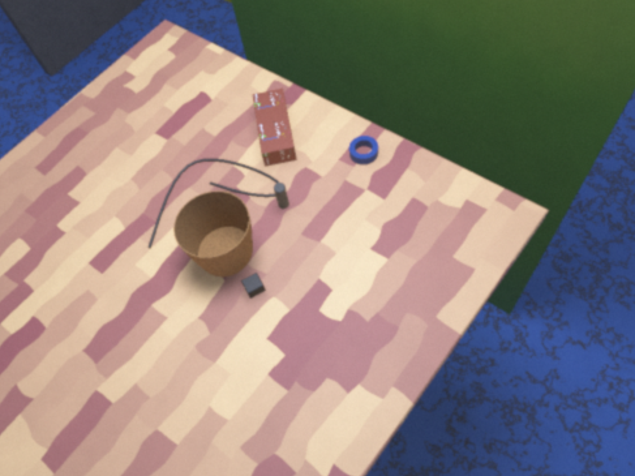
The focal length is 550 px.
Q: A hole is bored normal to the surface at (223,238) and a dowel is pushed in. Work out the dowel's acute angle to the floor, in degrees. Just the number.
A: 90
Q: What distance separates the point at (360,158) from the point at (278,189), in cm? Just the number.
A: 17
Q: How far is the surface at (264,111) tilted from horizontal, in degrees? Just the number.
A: 0
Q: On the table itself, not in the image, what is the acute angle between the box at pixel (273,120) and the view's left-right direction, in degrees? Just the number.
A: 80
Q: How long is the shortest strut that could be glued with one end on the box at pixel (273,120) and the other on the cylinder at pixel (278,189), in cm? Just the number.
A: 8
